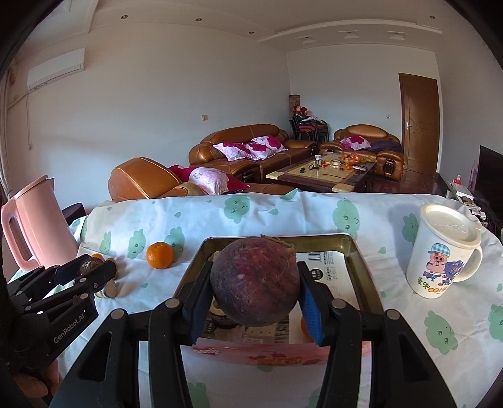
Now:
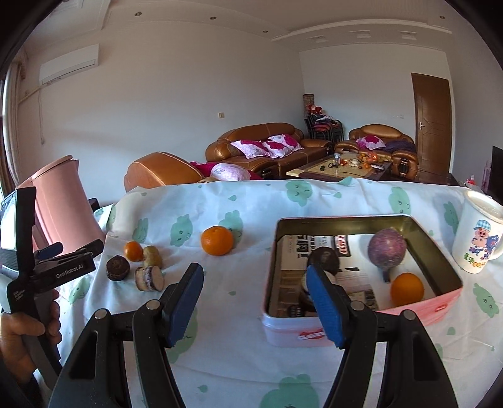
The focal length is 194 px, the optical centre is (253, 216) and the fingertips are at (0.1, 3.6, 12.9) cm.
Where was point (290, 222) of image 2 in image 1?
[217, 240]
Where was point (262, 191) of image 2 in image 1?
[203, 208]
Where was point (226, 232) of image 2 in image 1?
[167, 248]
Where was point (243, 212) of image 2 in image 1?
[185, 229]
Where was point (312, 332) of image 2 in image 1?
[201, 349]
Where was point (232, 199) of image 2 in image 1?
[177, 216]
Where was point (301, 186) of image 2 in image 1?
[239, 202]
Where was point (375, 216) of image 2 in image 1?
[308, 235]
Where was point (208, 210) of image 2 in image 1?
[158, 225]
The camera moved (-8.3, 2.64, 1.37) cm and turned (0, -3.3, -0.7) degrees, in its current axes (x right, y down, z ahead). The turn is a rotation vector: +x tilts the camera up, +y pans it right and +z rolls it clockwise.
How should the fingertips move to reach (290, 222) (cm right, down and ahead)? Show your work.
In image 1: (217, 240)
Lens distortion: small
With the camera's turn undone = (217, 240) rotated by (0, 3.3, 0.7) degrees = (228, 239)
Shift in x = 228 - 290 = -62 px
Pixels from centre = 228 - 253 = -25 px
Depth = (focal length * move right - pixels from centre * move ahead) / shift = (194 * (-8.3) - (-25) * 1.37) / (-62) = (-1610.2 - (-34.25)) / (-62) = -1575.95 / (-62) = 25.4 cm
Right of the camera = (x - centre x) * depth / focal length = (290 - 253) * 25.4 / 194 = 4.8 cm
Down from the camera = (y - centre y) * depth / focal length = (222 - 216) * 25.4 / 194 = 0.8 cm
From the fingertips = (right, down, depth) - fingertips = (4.8, 0.8, 25.4) - (0.1, 3.6, 12.9) = (4.7, -2.8, 12.5) cm
Between the fingers? no
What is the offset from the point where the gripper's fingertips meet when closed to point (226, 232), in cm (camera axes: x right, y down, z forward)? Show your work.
In image 1: (167, 248)
Lens distortion: too large to triangulate
Depth ≈ 27.1 cm
Right of the camera = (x - centre x) * depth / focal length = (226 - 253) * 27.1 / 194 = -3.8 cm
Down from the camera = (y - centre y) * depth / focal length = (232 - 216) * 27.1 / 194 = 2.2 cm
From the fingertips = (right, down, depth) - fingertips = (-3.8, 2.2, 27.1) - (0.1, 3.6, 12.9) = (-3.9, -1.4, 14.2) cm
Between the fingers? no
